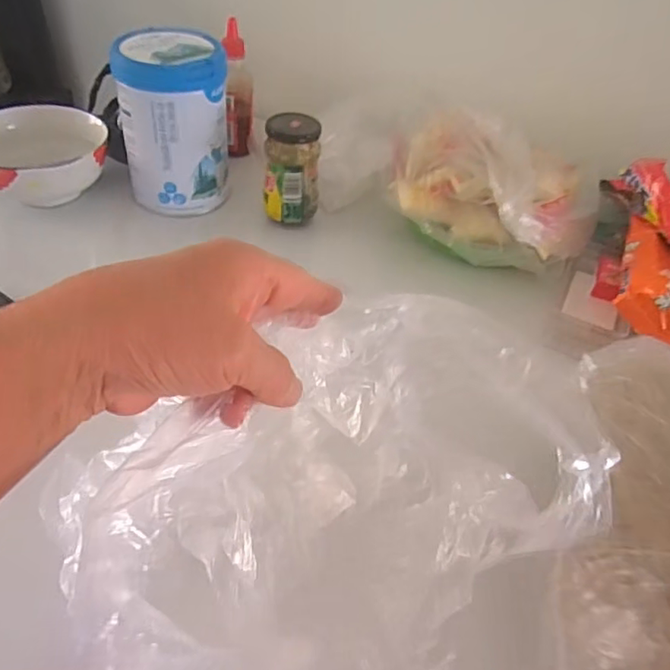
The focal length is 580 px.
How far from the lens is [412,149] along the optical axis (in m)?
0.693

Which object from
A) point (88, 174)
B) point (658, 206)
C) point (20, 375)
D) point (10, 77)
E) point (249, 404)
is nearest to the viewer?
point (20, 375)

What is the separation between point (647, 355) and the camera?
44.5 cm

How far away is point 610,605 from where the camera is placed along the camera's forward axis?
1.049 ft

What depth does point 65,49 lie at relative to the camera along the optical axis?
42.51 inches

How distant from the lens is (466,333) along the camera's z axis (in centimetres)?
27.3

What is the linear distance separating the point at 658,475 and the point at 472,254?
13.37 inches

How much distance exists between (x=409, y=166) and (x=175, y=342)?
55.6cm

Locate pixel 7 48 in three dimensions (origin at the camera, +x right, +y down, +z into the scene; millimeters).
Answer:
(-582, -506, 1025)

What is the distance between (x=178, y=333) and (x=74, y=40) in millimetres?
1107

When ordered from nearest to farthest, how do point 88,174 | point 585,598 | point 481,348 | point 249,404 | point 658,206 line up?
point 249,404 → point 481,348 → point 585,598 → point 658,206 → point 88,174

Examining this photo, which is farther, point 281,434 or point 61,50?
point 61,50

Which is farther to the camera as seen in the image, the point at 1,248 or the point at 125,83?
the point at 1,248

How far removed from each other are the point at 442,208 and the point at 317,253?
0.186 metres

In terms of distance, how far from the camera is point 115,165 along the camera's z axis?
801 millimetres

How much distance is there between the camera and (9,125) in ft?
2.368

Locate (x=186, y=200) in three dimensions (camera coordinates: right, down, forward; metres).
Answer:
(-0.190, -0.171, 0.738)

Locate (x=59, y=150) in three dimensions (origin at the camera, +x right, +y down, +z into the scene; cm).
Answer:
(-36.5, -24.3, 76.2)

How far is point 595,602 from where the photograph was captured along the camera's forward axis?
327 millimetres

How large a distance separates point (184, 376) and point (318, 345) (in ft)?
0.421

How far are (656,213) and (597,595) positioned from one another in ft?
1.450

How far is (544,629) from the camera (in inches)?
14.26

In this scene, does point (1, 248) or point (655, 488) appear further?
point (1, 248)
